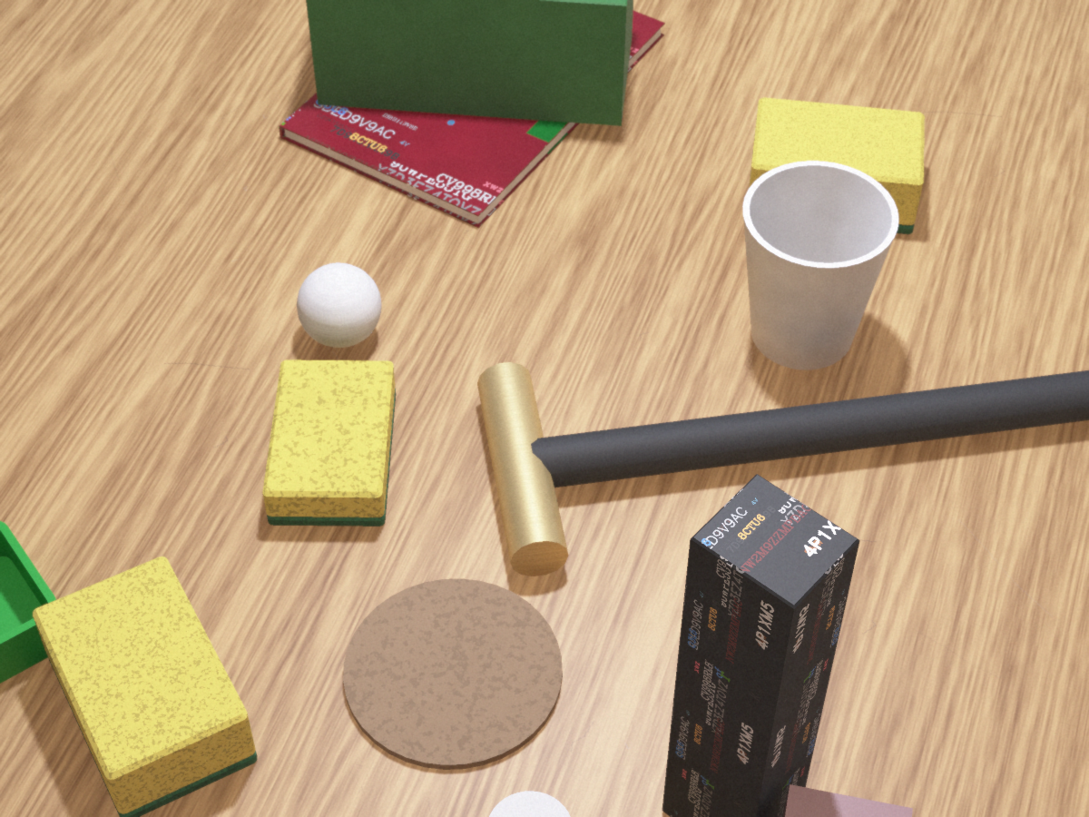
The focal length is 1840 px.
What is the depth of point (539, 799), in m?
0.643
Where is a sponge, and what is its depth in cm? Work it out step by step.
Location: (330, 444)
Edges: (270, 438), (391, 448)
Span in the image = sqrt((391 - 270)^2 + (448 - 438)^2) = 121 px
Actual span ≈ 5.7 cm
Distance from the camera = focal length * actual span / span in the image = 1840 * 5.7 / 121 = 86.7 cm
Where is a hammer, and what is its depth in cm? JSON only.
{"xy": [729, 441], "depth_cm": 87.3}
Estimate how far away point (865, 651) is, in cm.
82.3
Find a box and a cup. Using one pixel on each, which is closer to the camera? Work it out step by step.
Box: at (754, 654), depth ≈ 64.3 cm
Cup: at (819, 229), depth ≈ 93.4 cm
Comparison: 64.3 < 93.4
Answer: box
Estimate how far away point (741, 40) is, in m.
1.107
